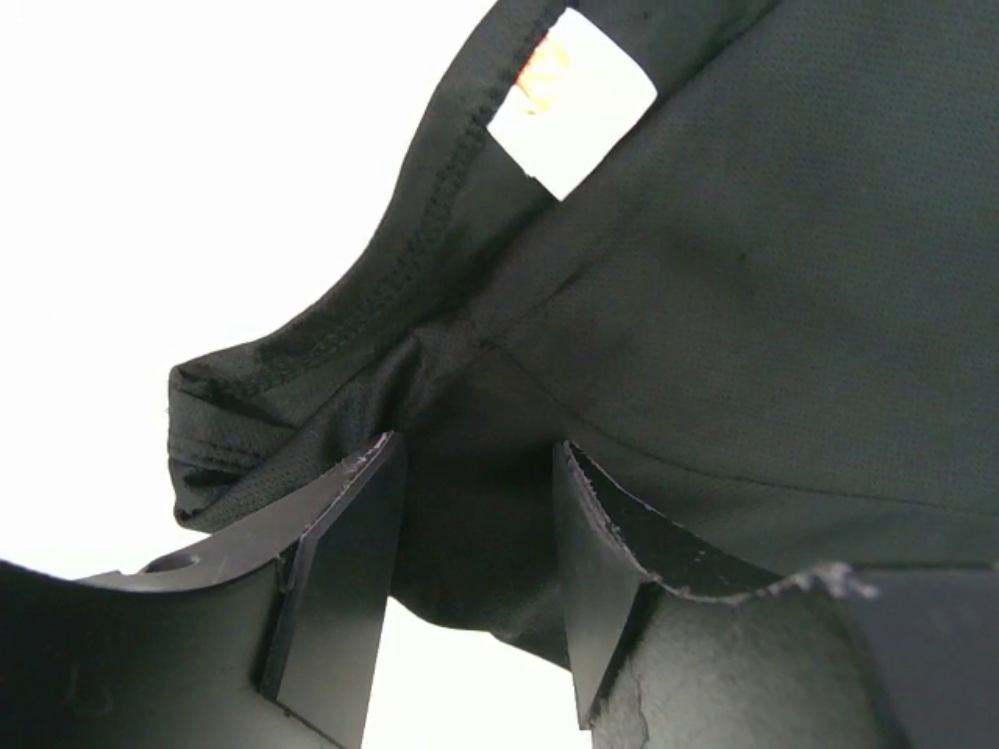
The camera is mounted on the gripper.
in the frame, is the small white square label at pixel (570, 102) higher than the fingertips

Yes.

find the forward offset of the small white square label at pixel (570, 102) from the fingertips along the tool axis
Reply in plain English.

Around 4 cm to go.

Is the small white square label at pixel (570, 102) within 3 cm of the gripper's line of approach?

No.

